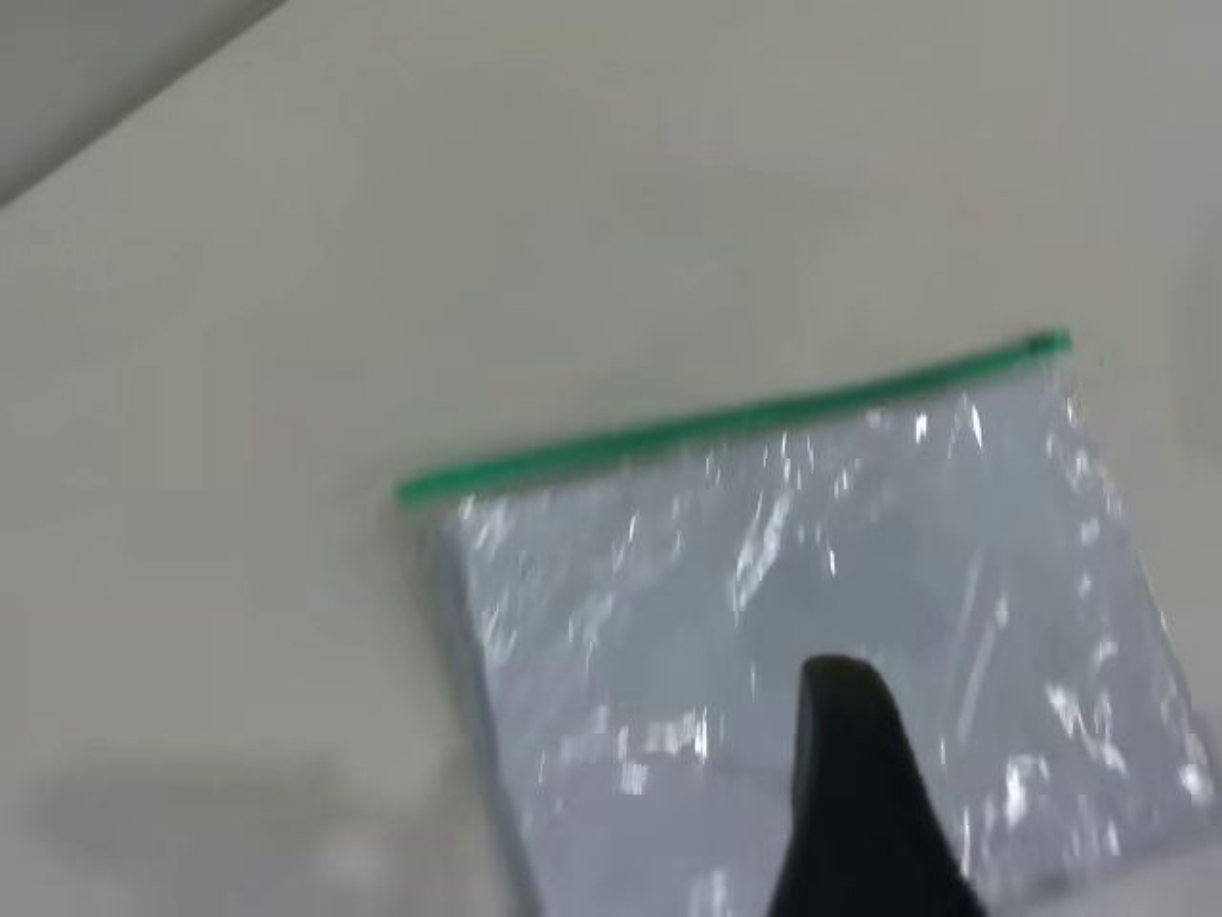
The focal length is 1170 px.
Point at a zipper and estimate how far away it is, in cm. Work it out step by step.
Location: (724, 426)
Edges: (398, 496), (1071, 344)
Size in pixels = sqrt((1071 - 398)**2 + (496 - 344)**2) = 690 px
Physical size ~ 27.7 cm
Distance from the camera = focal length * physical size / size in pixels = 1170 * 27.7 / 690 = 47.0 cm
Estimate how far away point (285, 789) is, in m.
0.408
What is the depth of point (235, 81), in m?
0.463
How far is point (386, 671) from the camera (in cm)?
42.7
